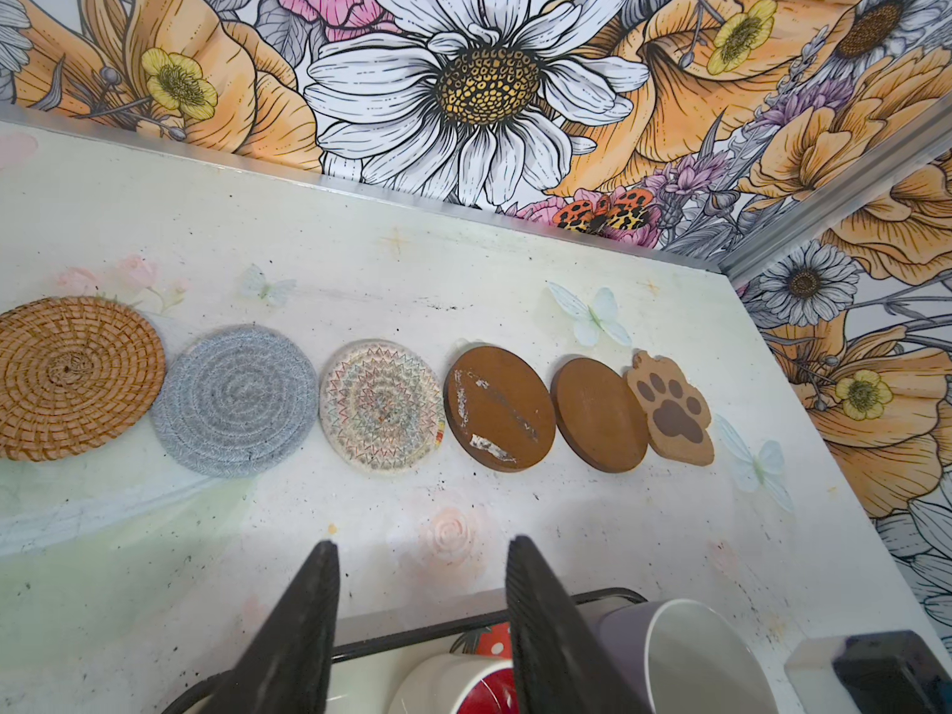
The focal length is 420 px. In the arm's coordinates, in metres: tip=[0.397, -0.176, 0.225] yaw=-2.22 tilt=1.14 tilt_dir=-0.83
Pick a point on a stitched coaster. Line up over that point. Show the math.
Stitched coaster: pixel (234, 409)
Going straight down, the gripper lands at: (290, 627)
Gap right in the image ≈ -0.062 m
Gap up in the image ≈ 0.118 m
Image right, in the arm's axes = (cos(yaw), sin(yaw)) = (cos(-2.22), sin(-2.22)) = (-0.605, -0.797)
Image up, in the arm's axes = (-sin(yaw), cos(yaw)) = (0.797, -0.605)
Move = gap right × image right + gap up × image up = -0.062 × (-0.605, -0.797) + 0.118 × (0.797, -0.605) = (0.132, -0.022) m
New position = tip + move = (0.397, -0.176) + (0.132, -0.022) = (0.529, -0.198) m
Distance to move = √(0.132² + (-0.022)²) = 0.134 m
Lined up before moving (within 0.02 m)? 0.134 ≥ 0.02, so no
